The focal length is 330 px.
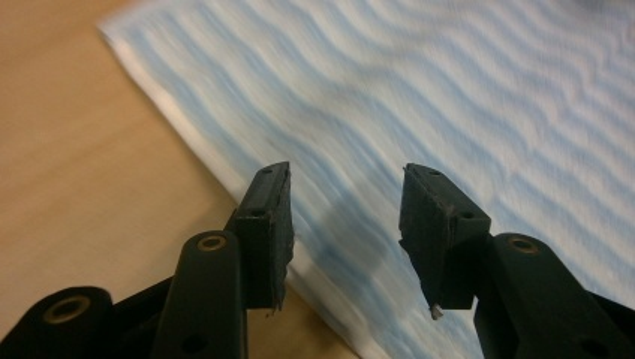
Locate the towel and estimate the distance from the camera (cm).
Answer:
(420, 96), 16.6 cm

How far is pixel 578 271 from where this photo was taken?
5.48 inches

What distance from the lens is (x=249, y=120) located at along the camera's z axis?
0.149 metres

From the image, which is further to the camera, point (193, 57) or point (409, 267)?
point (193, 57)

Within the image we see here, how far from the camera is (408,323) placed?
0.395ft

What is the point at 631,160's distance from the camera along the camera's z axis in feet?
0.547

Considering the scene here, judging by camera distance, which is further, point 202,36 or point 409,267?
point 202,36

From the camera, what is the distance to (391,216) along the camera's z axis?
5.45 inches

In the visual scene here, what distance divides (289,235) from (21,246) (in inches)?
4.05

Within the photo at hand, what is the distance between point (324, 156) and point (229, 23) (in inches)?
3.58

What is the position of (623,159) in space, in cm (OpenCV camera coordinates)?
(15.8, -1.1, 16.7)

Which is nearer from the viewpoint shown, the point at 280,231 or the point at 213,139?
the point at 280,231

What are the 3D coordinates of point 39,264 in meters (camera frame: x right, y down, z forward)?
(-0.101, 0.031, 0.117)

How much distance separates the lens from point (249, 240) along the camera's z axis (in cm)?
7.5

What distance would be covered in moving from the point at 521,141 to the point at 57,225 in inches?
8.16

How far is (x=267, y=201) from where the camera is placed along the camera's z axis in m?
0.081

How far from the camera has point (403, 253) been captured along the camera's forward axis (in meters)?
0.132

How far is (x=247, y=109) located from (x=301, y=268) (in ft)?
0.250
